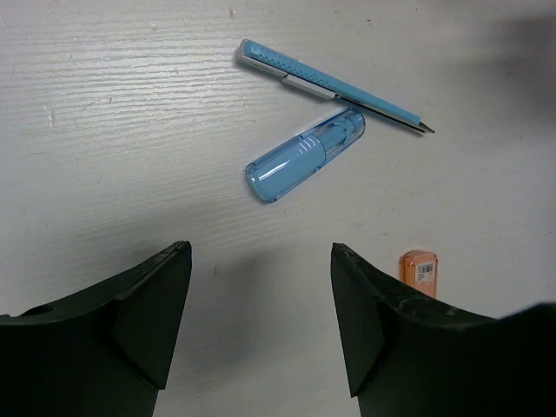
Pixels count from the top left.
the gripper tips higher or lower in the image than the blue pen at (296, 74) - Lower.
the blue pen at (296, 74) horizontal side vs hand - Right.
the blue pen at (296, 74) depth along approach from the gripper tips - 10.3 centimeters.
